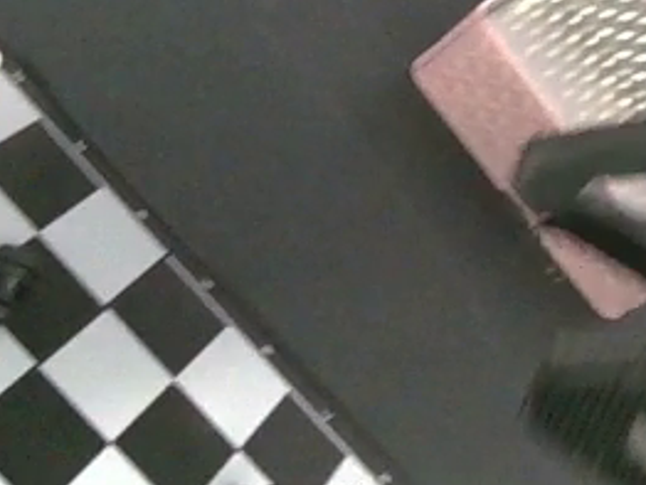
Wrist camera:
Prompt: How far does point x=70, y=244 lie from the point of view of this shot? In cm, please. No need to be exact. Leave out the unit.
Response: 32

Prompt: How far does point x=573, y=33 lie from the point of view of this shot? In cm, please. No need to be exact. Leave out the unit.
Response: 60

Prompt: How far does point x=417, y=173 lie from the point of view of this shot? In cm, please. No need to be exact. Leave out the unit.
Response: 46

Prompt: How far does point x=191, y=94 lie from the point of view of this shot? In cm, please. No need to be exact. Leave out the unit.
Response: 40

Prompt: How far does point x=385, y=131 lie from the point of view of this shot? In cm, please. No need to be exact. Leave out the unit.
Response: 46

